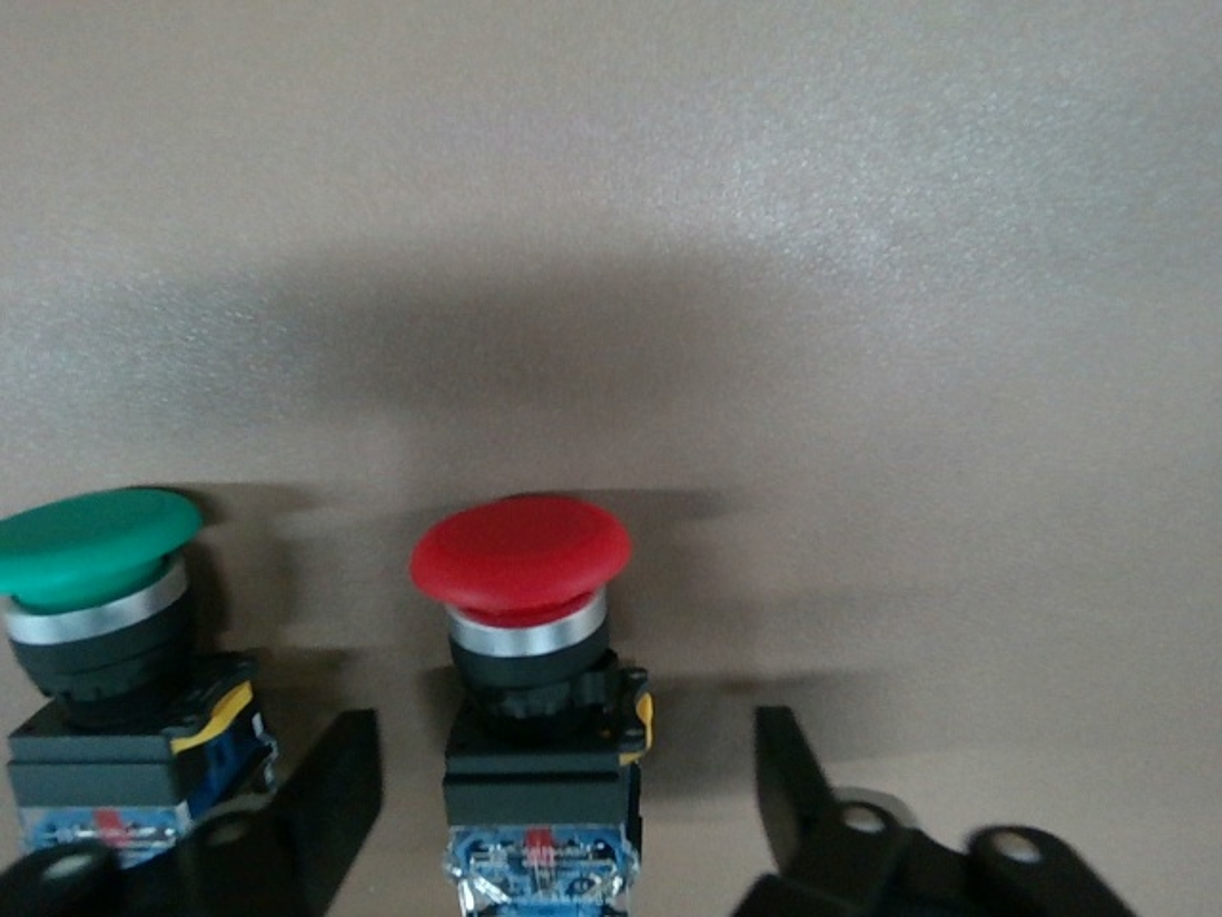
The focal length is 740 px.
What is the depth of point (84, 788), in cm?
14.2
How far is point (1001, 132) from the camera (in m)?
0.130
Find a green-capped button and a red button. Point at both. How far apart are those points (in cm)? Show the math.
Green-capped button: at (90, 549), depth: about 13.6 cm
Red button: at (520, 562), depth: about 13.1 cm
Difference in the image plane: about 8.0 cm
Depth difference = 13.6 - 13.1 = 0.5 cm
Straight-line distance = sqrt(difference in the image plane^2 + depth difference^2) = sqrt(8.0^2 + 0.5^2) = 8.0 cm
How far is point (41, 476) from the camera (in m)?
0.160
